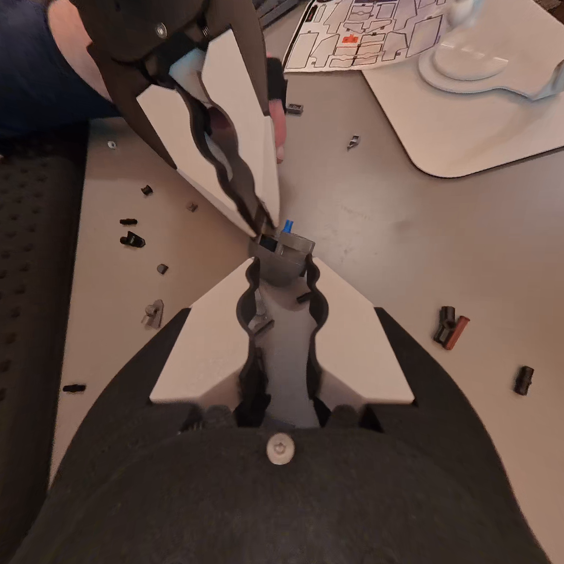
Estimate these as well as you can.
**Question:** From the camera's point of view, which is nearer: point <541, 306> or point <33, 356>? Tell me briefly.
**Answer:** Point <541, 306> sits closer.

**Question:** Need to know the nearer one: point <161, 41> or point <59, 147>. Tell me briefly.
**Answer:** Looks like point <161, 41>.

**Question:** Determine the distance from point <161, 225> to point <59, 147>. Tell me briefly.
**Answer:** 17.4 cm

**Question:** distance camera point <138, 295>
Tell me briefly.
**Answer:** The camera is 21.0 cm from point <138, 295>.

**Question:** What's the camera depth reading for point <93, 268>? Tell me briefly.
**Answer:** 23.0 cm, roughly.

